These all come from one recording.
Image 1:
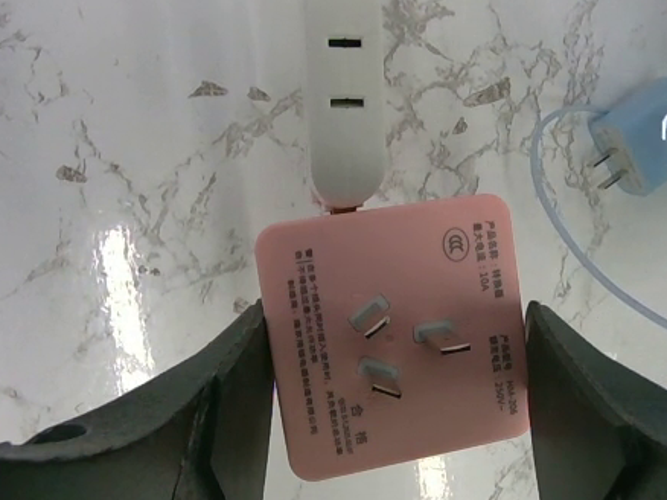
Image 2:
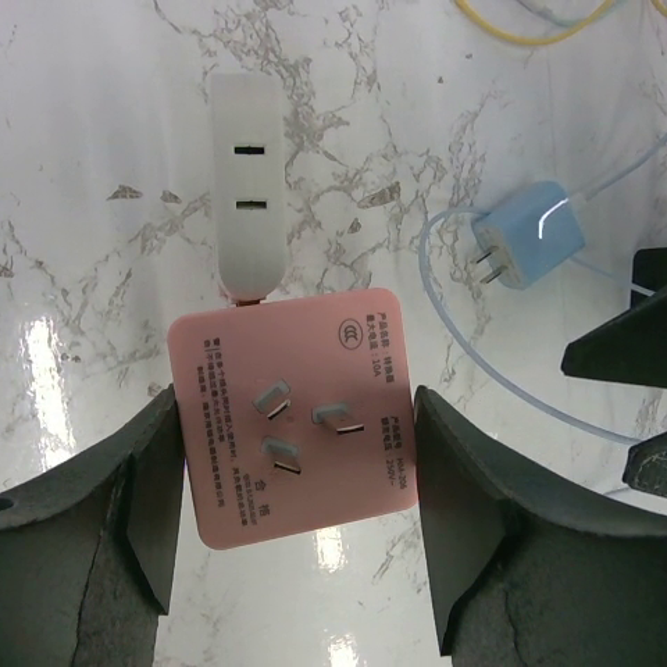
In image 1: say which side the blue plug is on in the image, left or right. right
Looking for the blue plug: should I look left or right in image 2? right
